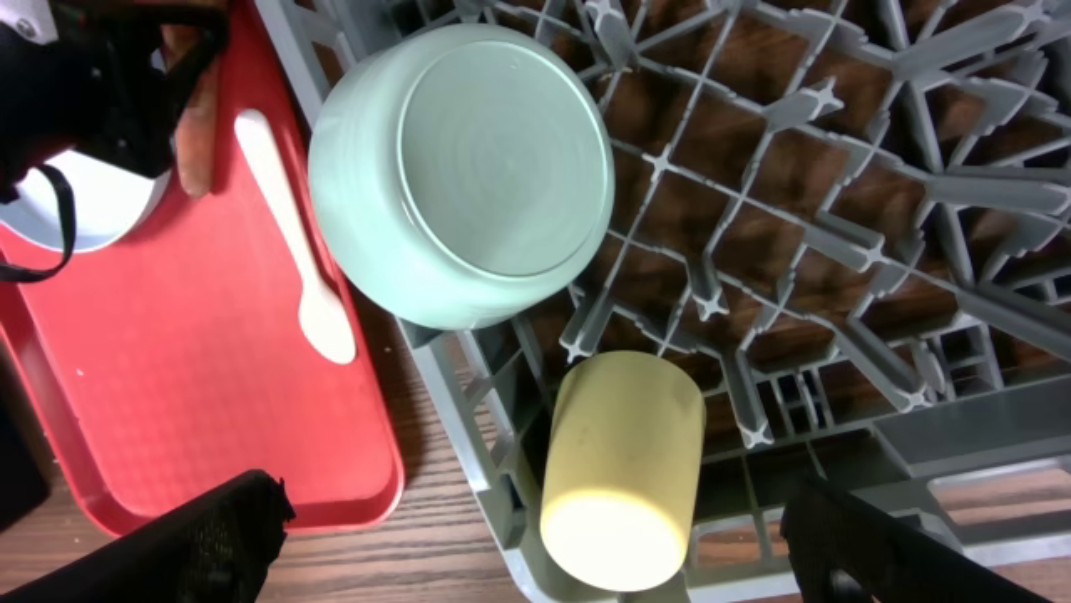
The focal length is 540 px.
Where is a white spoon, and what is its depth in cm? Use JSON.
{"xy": [322, 312], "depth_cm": 32.6}
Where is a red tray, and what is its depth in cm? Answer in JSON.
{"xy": [184, 387], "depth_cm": 38.4}
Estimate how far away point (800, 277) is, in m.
0.263
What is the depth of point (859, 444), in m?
0.267
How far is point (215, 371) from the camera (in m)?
0.373
